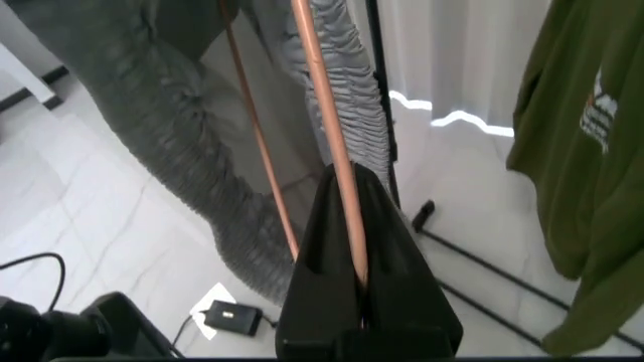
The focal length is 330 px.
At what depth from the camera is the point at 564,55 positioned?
0.50 m

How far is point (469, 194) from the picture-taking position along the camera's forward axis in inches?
50.04

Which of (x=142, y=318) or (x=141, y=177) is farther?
(x=141, y=177)

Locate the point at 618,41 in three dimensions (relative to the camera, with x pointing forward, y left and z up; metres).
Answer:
(0.360, -0.337, 0.159)

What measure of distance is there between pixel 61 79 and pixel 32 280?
242.8cm

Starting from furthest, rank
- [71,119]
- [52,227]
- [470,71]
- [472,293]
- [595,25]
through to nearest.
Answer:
[71,119] > [52,227] > [470,71] > [472,293] > [595,25]

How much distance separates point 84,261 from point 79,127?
1.37 m

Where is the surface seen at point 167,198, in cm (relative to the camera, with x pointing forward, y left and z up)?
(169.1, 80.2, -8.8)

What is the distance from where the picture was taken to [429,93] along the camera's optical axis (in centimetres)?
149.3

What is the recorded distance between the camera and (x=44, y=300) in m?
1.50

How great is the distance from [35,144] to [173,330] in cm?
229.0

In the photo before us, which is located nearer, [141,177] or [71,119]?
[141,177]

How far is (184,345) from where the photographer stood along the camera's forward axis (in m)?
1.19

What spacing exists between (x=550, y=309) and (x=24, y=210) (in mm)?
2796

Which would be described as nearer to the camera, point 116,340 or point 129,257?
point 116,340

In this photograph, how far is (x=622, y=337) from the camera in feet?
2.83

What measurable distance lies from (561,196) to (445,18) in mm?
947

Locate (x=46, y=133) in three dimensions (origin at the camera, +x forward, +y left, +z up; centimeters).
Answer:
(257.6, 221.7, 39.4)

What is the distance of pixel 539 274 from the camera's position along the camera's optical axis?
102.5cm

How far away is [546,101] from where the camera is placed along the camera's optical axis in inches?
22.21

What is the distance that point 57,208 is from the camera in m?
1.92

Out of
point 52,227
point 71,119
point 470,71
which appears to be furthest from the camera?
point 71,119

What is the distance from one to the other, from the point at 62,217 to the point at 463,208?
213.9 centimetres
